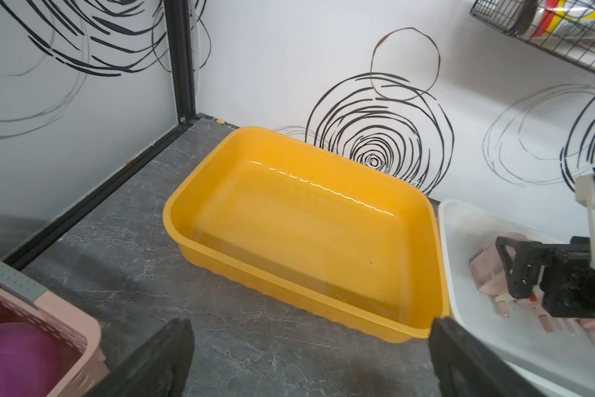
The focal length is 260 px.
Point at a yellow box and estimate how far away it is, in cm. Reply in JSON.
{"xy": [310, 227], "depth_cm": 41.3}
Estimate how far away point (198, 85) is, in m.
0.57
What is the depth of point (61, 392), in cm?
16.9
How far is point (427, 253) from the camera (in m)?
0.37
